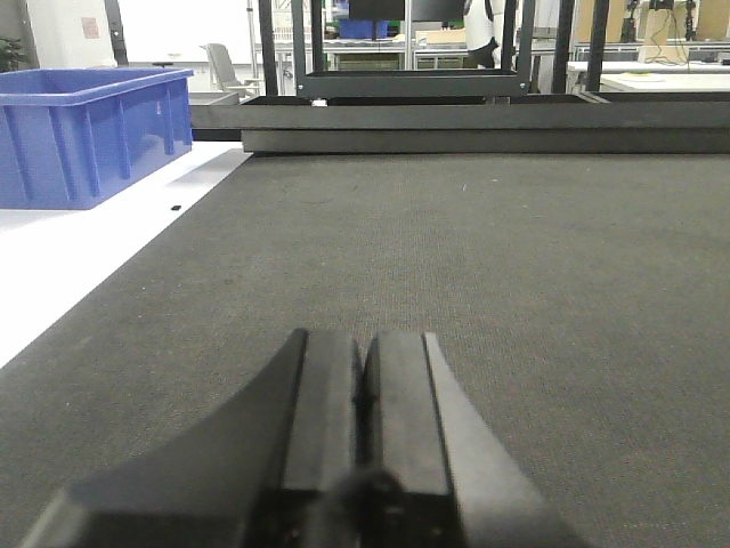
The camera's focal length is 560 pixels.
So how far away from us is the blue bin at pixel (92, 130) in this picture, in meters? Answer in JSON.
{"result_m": 0.842}
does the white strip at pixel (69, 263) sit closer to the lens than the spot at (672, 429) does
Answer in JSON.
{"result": false}
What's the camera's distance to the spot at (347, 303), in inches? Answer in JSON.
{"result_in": 18.7}
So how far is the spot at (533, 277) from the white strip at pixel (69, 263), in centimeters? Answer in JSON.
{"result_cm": 51.7}
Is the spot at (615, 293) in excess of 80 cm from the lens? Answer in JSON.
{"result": false}
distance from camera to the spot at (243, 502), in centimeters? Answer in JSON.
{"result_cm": 6.3}
